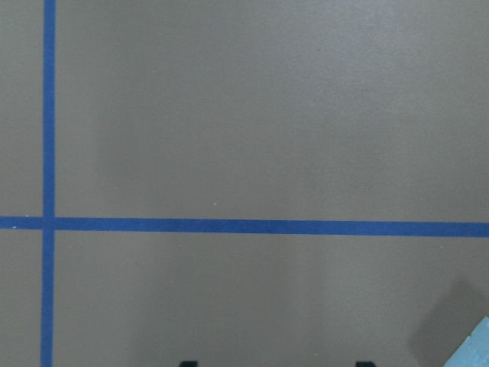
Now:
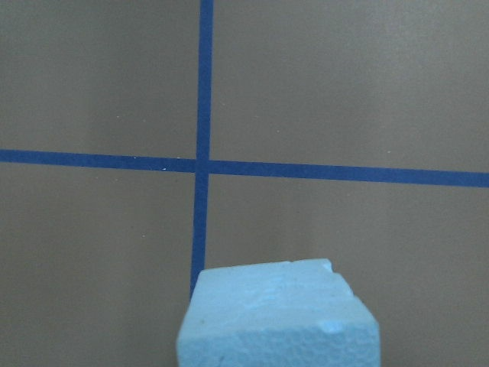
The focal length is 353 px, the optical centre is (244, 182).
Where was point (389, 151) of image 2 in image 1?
[216, 203]
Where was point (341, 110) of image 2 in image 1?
[172, 165]
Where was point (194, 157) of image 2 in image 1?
[41, 214]
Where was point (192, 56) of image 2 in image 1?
[38, 119]
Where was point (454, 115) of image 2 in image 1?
[273, 166]
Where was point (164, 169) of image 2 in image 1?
[15, 227]
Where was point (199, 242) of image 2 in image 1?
[48, 296]
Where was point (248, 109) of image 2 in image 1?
[89, 168]
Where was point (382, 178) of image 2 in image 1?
[211, 228]
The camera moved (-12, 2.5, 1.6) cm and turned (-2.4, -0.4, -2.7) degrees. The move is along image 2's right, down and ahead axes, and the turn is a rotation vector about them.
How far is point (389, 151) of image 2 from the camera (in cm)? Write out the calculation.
In image 1: (216, 203)
Lens distortion: small
Without the rotation = (216, 203) rotated by (2.4, 0.4, 2.7) degrees = (218, 187)
Shift in x = 218 - 389 = -171 px
Pixels from centre = 218 - 244 = -26 px
Depth = (focal length · move right - pixels from centre · move ahead) / shift = (353 · (-12) - (-26) · 1.6) / (-171) = (-4236 - (-41.6)) / (-171) = -4194.4 / (-171) = 24.5 cm
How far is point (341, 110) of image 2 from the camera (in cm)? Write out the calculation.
In image 1: (172, 165)
Lens distortion: small
Without the rotation = (172, 165) rotated by (2.4, 0.4, 2.7) degrees = (176, 147)
Shift in x = 176 - 341 = -165 px
Pixels from centre = 176 - 244 = -68 px
Depth = (focal length · move right - pixels from centre · move ahead) / shift = (353 · (-12) - (-68) · 1.6) / (-165) = (-4236 - (-108.8)) / (-165) = -4127.2 / (-165) = 25.0 cm
